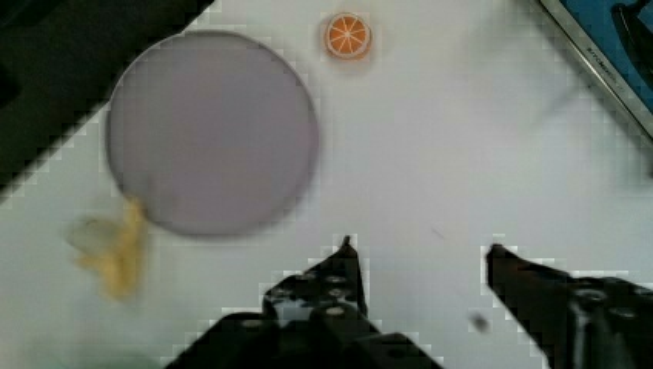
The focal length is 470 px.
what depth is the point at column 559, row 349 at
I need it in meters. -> 0.130 m
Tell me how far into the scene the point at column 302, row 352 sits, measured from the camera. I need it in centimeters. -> 10.4 cm
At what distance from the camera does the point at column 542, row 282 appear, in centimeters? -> 14.2 cm
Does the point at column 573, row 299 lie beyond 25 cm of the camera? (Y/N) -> N
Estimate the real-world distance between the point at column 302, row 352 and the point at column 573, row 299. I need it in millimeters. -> 72 mm
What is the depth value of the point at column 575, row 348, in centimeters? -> 12.3 cm
